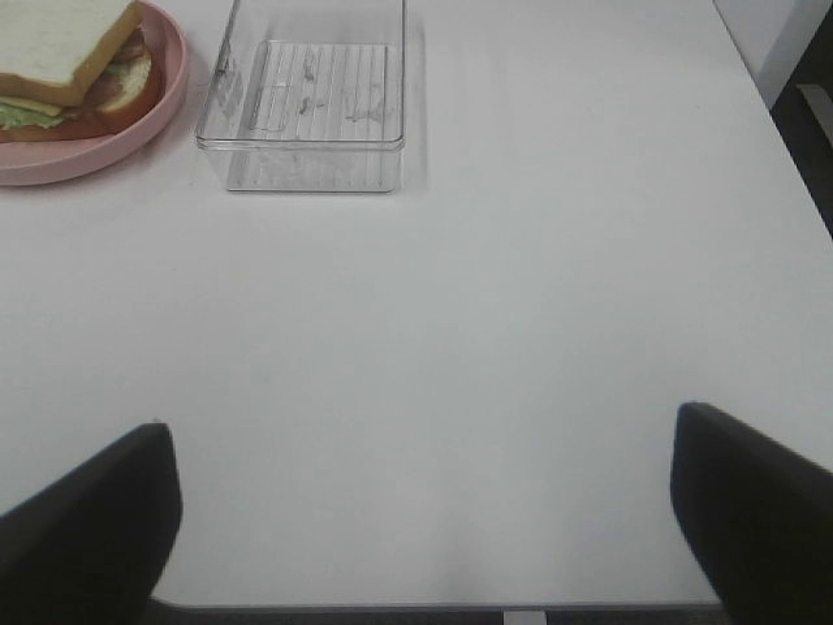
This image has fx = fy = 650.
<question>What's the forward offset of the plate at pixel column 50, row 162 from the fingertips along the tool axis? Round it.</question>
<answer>33 centimeters.</answer>
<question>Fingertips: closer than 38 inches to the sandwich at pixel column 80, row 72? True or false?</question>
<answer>True.</answer>
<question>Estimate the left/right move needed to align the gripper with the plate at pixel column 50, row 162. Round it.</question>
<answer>Left: 23 centimeters.</answer>
